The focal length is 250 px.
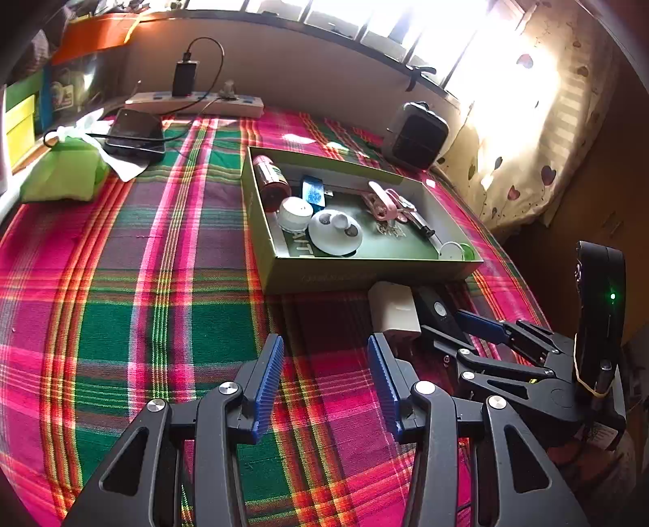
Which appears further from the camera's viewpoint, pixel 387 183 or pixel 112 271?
pixel 387 183

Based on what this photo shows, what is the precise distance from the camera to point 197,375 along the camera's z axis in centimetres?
11.1

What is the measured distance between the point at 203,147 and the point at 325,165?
0.481 ft

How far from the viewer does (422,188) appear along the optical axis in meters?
0.314

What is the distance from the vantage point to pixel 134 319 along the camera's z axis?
0.112 metres

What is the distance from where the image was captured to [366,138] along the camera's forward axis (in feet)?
1.663

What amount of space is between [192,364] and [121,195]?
0.168 metres

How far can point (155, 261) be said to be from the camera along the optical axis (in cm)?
14.0

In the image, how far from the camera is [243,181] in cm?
21.5

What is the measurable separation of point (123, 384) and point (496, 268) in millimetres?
460

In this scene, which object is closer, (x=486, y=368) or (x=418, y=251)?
(x=486, y=368)

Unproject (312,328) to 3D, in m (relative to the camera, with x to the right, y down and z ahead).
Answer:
(-0.007, 0.033, 0.155)

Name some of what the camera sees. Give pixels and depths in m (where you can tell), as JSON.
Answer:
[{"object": "curtain", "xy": [527, 161]}, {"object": "adapter block", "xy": [394, 310], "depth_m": 0.164}, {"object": "green pack", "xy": [65, 170]}, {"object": "phone", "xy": [136, 131], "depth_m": 0.192}, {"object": "box", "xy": [365, 275], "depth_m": 0.172}]

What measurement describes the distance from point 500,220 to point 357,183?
57.7 cm

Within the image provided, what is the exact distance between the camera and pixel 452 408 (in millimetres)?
64

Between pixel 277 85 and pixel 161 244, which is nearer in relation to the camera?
pixel 161 244

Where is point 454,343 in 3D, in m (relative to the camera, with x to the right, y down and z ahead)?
(0.089, 0.047, 0.149)

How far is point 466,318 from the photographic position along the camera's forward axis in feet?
0.641
